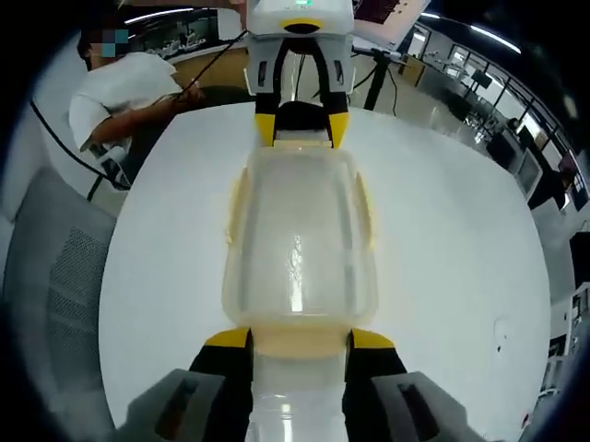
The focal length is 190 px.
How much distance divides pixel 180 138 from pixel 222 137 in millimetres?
90

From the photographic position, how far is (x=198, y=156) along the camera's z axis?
0.815 ft

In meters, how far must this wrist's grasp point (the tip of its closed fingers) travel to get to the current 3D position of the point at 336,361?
0.07

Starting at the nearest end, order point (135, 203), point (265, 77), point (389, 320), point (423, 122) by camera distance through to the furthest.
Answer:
1. point (265, 77)
2. point (389, 320)
3. point (135, 203)
4. point (423, 122)

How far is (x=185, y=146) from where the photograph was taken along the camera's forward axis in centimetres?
25.8

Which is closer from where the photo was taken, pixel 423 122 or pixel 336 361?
pixel 336 361

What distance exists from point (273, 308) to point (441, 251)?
221 millimetres

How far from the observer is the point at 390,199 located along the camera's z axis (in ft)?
0.76

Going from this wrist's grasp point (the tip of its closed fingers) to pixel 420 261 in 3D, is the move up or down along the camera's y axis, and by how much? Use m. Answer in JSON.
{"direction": "up", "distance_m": 0.024}

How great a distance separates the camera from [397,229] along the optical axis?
0.694ft

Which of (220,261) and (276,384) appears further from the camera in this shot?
(220,261)

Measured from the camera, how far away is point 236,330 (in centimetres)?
9.8

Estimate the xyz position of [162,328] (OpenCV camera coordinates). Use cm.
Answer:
(-13.7, 9.6, 14.8)

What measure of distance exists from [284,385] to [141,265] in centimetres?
20.1

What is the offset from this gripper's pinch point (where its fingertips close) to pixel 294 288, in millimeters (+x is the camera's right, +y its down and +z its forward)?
(-13, -17, 8)

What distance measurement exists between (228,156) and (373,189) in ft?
0.67

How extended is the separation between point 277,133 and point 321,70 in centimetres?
15.4

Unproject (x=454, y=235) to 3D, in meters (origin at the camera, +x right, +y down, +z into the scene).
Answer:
(0.233, 0.000, 0.215)

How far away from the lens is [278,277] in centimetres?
14.0

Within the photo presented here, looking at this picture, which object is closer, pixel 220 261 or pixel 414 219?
pixel 220 261

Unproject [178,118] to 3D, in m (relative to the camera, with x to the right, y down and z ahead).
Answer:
(-0.254, -0.252, 0.304)

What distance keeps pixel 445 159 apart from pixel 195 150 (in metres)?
0.47

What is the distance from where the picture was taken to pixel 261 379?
13.8cm

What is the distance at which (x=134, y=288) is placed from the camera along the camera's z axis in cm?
16.0

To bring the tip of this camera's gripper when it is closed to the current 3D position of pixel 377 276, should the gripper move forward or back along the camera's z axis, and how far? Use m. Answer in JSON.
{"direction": "forward", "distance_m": 0.058}

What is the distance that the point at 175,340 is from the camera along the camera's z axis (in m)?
0.14

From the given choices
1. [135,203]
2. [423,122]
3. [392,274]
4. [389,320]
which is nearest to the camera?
[389,320]
